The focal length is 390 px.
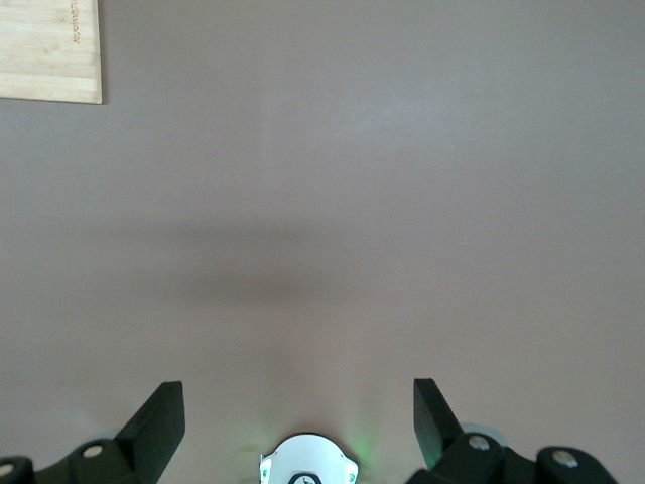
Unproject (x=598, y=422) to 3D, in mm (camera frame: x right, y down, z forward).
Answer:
(509, 334, 720)

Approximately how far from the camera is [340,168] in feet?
2.096

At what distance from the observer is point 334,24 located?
593 millimetres

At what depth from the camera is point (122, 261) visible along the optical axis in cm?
68.5

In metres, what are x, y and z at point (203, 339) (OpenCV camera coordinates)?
(-0.223, 0.175, 0.711)

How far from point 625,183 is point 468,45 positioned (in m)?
0.339

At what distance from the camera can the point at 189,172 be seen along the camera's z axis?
2.127 feet

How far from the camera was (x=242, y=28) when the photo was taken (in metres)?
0.599

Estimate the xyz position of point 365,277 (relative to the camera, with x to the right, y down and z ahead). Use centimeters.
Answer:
(7.0, 5.9, 67.7)

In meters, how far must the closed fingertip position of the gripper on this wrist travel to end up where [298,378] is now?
0.591

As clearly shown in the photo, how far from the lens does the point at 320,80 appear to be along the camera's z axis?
2.004 feet

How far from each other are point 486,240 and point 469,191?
90 mm

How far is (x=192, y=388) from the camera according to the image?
733 millimetres

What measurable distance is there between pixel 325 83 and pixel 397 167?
0.176m

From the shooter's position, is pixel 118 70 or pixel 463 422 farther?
pixel 463 422

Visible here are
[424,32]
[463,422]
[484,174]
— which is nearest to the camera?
[424,32]

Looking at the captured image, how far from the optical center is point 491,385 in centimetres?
71.2

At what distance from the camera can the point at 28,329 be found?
0.718 meters

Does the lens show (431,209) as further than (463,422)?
No

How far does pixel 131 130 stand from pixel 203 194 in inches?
6.05

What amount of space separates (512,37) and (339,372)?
622 mm

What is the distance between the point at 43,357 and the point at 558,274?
3.112 ft

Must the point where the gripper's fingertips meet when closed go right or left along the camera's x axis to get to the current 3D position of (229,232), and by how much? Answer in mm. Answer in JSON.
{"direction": "left", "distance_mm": 153}

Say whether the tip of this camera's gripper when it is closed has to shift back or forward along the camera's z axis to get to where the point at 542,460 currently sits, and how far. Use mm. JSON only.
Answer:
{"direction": "back", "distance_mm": 68}

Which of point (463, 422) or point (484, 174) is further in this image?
point (463, 422)

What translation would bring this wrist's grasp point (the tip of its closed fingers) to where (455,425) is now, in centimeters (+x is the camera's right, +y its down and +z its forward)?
(4.9, -0.6, -5.0)

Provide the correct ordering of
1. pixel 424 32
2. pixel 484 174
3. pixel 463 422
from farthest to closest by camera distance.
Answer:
pixel 463 422, pixel 484 174, pixel 424 32
